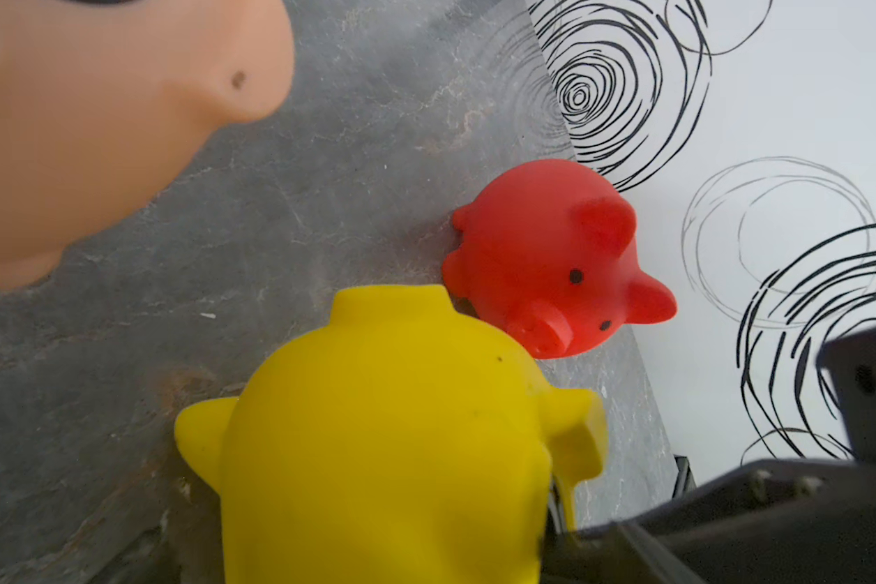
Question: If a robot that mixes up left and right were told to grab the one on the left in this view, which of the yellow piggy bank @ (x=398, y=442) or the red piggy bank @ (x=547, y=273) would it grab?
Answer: the red piggy bank

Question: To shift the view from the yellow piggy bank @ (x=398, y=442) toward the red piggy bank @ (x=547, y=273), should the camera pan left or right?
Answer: right

